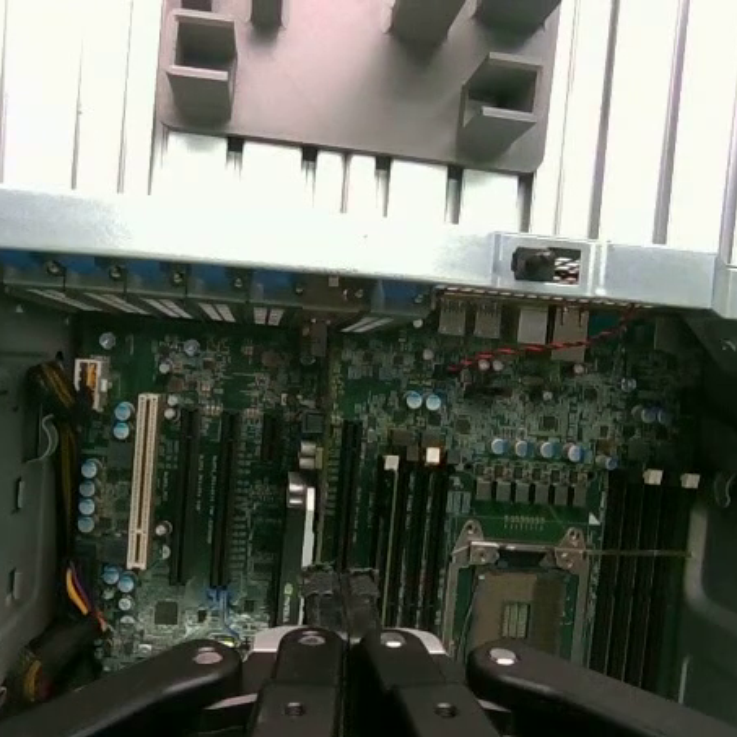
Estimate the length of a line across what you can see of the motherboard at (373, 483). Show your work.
Physical size ~ 30.7 cm
Edge pixels: (79, 487), (689, 479)
Size in pixels = sqrt((689 - 79)**2 + (487 - 479)**2) = 610 px
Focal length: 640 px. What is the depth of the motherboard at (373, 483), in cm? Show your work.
Depth = focal length * physical size / size in pixels = 640 * 30.7 / 610 = 32.2 cm
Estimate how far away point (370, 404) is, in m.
0.33
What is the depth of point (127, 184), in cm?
32.8
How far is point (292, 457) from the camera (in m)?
0.33
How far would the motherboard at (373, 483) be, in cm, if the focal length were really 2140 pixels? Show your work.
Depth = focal length * physical size / size in pixels = 2140 * 30.7 / 610 = 107.7 cm
